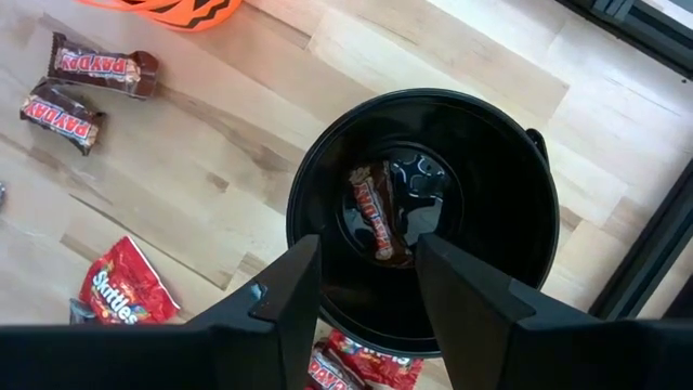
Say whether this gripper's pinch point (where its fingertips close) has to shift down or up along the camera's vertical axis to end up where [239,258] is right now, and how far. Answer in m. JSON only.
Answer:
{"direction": "down", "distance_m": 0.039}

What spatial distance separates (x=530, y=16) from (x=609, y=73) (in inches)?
3.15

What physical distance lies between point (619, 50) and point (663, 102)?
0.182ft

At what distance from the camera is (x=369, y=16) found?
0.297 metres

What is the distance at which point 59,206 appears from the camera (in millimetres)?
321

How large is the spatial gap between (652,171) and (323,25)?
0.302 metres

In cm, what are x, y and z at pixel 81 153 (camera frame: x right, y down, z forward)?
(-24.0, -3.7, 31.7)

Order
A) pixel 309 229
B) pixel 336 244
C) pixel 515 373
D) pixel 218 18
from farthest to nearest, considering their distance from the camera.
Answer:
pixel 218 18, pixel 336 244, pixel 309 229, pixel 515 373

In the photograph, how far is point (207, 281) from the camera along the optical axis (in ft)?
1.042

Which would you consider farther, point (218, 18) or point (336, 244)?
point (218, 18)

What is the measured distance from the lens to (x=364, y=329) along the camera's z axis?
0.202 meters

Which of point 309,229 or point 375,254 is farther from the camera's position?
point 375,254

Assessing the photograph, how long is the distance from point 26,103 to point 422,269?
36.5 centimetres

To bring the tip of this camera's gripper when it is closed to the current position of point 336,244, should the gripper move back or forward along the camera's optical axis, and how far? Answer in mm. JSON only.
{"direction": "forward", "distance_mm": 165}

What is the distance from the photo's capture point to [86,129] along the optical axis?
0.296 m

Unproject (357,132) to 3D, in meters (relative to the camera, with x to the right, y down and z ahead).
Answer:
(0.008, -0.039, 0.223)

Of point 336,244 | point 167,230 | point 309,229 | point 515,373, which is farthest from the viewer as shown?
point 167,230

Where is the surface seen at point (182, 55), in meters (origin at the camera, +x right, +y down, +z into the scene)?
(-0.143, -0.121, 0.308)

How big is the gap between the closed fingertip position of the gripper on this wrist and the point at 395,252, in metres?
0.180

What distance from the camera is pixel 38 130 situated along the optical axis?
318 millimetres

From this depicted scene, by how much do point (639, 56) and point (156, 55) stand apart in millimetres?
408

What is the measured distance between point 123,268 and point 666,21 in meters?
0.487

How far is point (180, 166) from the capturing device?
1.027 feet

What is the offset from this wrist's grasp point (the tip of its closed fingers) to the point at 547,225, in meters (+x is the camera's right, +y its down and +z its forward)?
(0.099, -0.001, 0.081)

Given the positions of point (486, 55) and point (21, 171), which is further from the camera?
point (21, 171)

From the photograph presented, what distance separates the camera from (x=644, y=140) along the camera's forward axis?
0.289 metres

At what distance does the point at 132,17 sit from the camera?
1.011 feet
